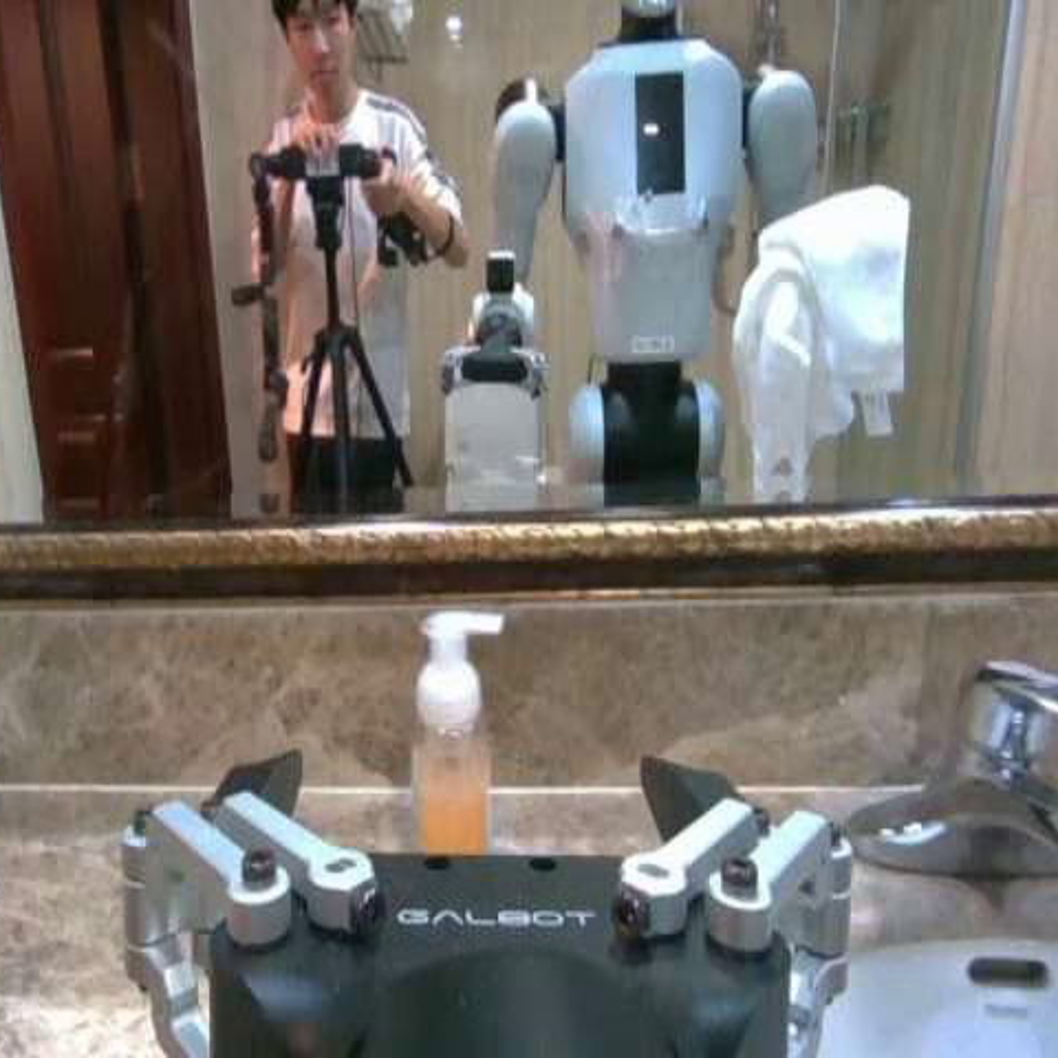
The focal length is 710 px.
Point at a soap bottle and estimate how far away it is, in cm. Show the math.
Position in the image: (450, 750)
Edge pixels: (418, 731), (484, 735)
Size in pixels = √((484 − 418)² + (735 − 731)²) = 66 px
Actual size ≈ 4.3 cm
Distance = focal length × actual size ÷ size in pixels = 710 × 4.3 ÷ 66 = 46.3 cm
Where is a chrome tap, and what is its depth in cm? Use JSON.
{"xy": [988, 821], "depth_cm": 45.0}
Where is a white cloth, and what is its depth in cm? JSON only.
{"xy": [380, 122], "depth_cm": 163.2}
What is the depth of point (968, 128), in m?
2.117
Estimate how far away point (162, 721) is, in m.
0.603
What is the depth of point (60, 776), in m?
0.620
